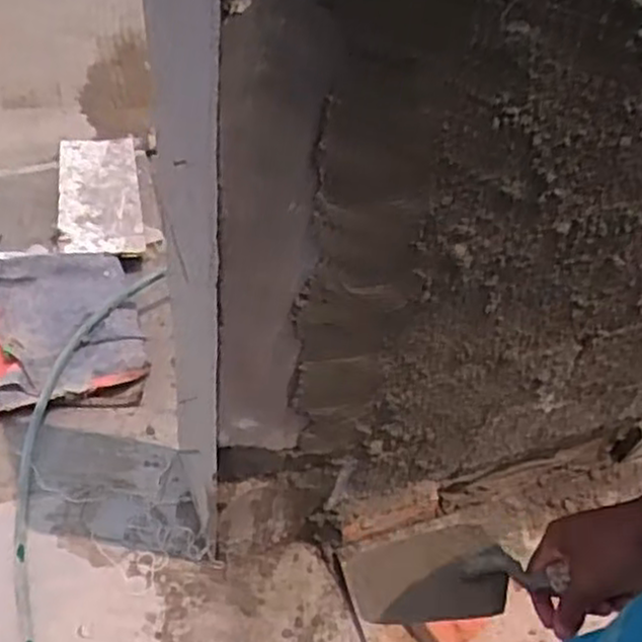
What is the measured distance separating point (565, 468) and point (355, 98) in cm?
105.2

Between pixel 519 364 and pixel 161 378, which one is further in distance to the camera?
pixel 161 378

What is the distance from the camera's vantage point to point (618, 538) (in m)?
0.606

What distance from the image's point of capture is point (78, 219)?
5.794 ft

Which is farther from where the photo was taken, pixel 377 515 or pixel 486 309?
pixel 377 515

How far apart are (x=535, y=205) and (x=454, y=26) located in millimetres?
268

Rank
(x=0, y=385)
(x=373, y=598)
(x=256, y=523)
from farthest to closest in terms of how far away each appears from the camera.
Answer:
(x=0, y=385) > (x=256, y=523) > (x=373, y=598)

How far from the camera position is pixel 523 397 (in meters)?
1.179

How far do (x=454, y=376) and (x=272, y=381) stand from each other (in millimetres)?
258

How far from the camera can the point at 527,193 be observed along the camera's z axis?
78.4 cm

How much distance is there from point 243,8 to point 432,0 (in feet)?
0.451

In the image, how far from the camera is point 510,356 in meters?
1.064

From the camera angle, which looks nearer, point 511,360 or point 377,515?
point 511,360

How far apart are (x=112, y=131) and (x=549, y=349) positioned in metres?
1.518

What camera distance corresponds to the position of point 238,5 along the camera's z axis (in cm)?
54.4

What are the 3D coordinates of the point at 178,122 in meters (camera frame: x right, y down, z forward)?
(-0.126, -0.176, 0.674)

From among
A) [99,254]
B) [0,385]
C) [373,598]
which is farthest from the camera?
[99,254]

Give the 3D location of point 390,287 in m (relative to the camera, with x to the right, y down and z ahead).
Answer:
(0.074, -0.037, 0.836)

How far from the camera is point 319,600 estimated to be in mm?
1337

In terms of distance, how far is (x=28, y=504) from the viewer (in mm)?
1366

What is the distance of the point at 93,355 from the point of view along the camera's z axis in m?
1.499

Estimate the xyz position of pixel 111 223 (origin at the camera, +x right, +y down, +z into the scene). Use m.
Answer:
(-0.486, -0.227, 1.776)

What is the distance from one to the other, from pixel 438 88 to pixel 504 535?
988 millimetres
